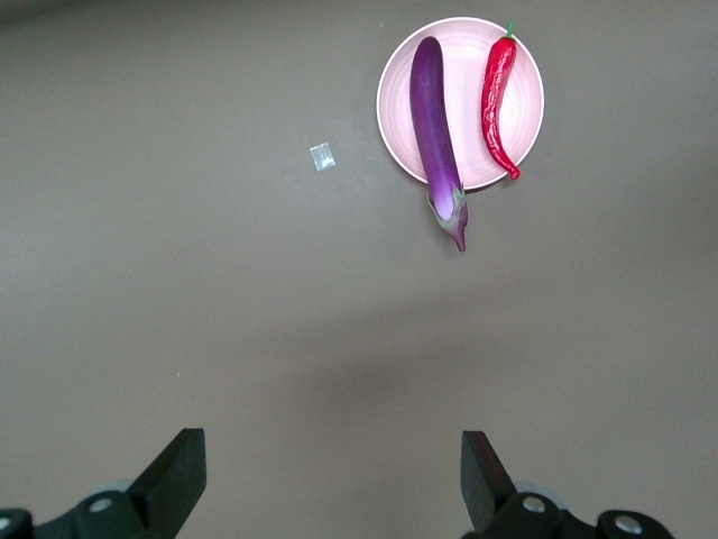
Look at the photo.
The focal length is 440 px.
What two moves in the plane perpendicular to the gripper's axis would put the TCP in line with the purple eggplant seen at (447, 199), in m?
The in-plane displacement from the gripper axis to the purple eggplant seen at (447, 199) amounts to 0.104 m right and 0.117 m up.
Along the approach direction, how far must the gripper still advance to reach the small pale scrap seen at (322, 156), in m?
Depth-wise, along the approach, the small pale scrap seen at (322, 156) lies in front of the fingers by 0.400 m.
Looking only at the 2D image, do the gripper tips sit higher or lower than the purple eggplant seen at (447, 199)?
In the 2D image, the gripper tips appear lower than the purple eggplant seen at (447, 199).
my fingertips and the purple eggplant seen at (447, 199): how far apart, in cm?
The separation between the fingertips and the purple eggplant seen at (447, 199) measures 36.7 cm.
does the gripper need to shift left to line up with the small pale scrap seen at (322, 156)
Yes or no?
Yes
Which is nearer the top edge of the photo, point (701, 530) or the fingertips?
The fingertips are closer to the top edge than point (701, 530).
